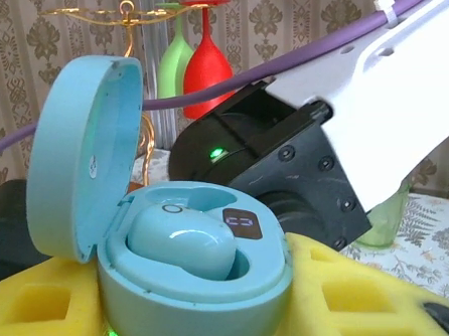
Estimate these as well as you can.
Looking at the picture, would you say the blue charging case at 171,314 is left or right of the lid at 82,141?
=> right
Toward the pale blue earbud: must the lid shift left or right in the frame?
=> right
Direction in the image for moving the blue charging case at 171,314 to the lid? Answer up or down.
=> up
vertically in the picture, does the pale blue earbud go down or up to reach the lid?
=> up
